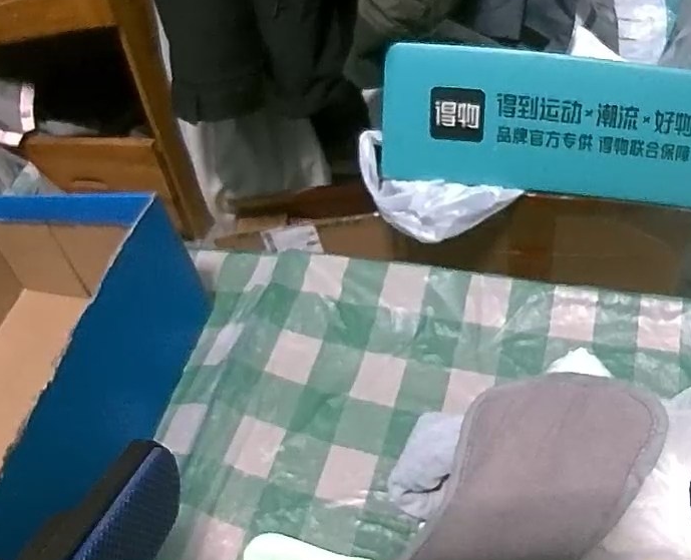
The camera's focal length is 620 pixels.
Q: Which is nearer to the camera, would you say: the spot at pixel (654, 233) or the grey cloth at (501, 551)? Not visible? Then just say "absent".
A: The grey cloth at (501, 551).
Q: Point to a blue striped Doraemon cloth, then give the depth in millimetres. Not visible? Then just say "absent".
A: absent
